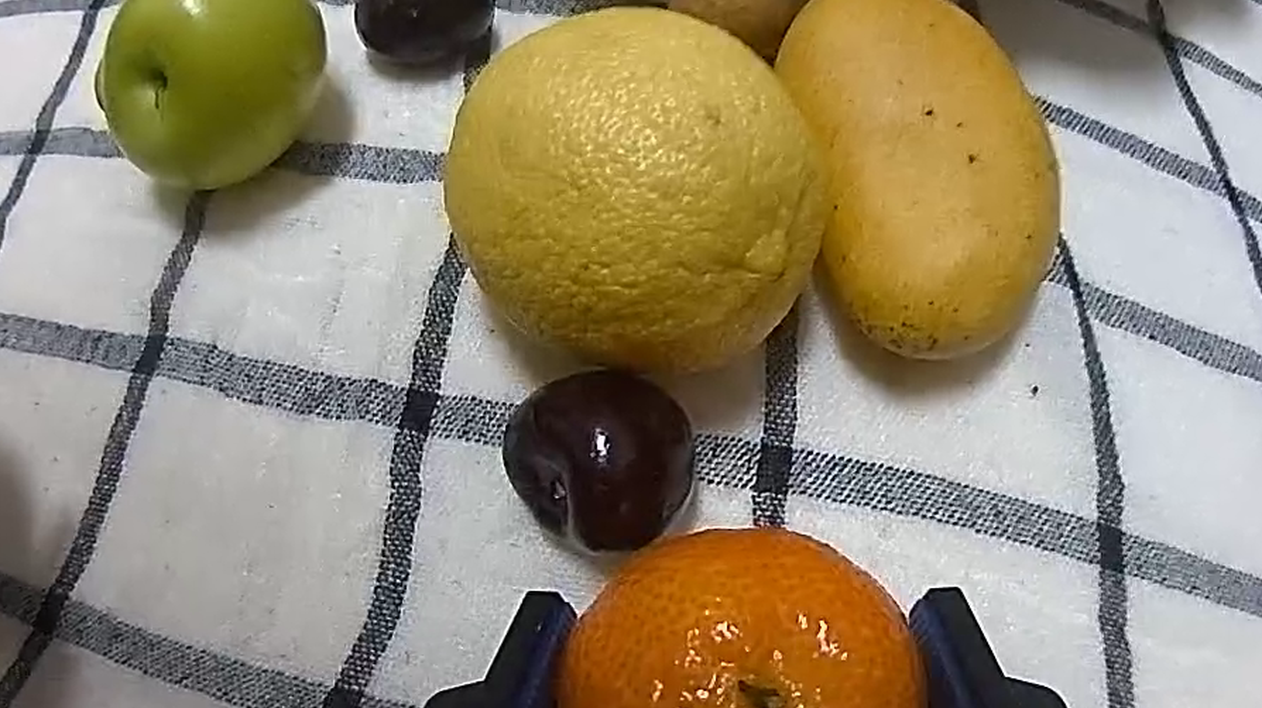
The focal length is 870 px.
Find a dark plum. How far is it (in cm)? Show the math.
Position in the image: (599, 460)
Edge pixels: (504, 460), (692, 460)
Size in the image = 692 − 504 = 188 px
Real size ≈ 2.8 cm
Depth = focal length × real size ÷ size in the image = 870 × 2.8 ÷ 188 = 13.0 cm
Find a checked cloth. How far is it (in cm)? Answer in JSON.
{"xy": [206, 518], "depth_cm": 13.1}
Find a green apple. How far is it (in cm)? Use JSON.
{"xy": [215, 52], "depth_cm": 12.6}
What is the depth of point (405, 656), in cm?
12.6
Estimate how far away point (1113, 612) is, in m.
0.14
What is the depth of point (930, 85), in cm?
14.1
